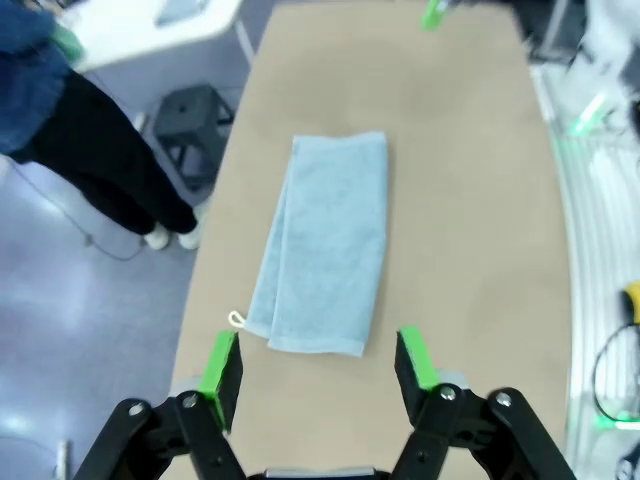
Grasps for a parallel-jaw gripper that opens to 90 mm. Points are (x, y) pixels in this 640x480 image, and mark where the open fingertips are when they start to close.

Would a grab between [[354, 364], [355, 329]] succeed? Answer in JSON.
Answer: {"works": true}

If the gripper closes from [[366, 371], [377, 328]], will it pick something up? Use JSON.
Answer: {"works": false, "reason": "misses"}

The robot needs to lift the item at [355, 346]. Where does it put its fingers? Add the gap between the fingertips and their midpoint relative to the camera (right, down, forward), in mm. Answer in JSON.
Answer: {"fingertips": [[336, 369], [344, 321]], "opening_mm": 69, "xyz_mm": [30, 136, 490]}

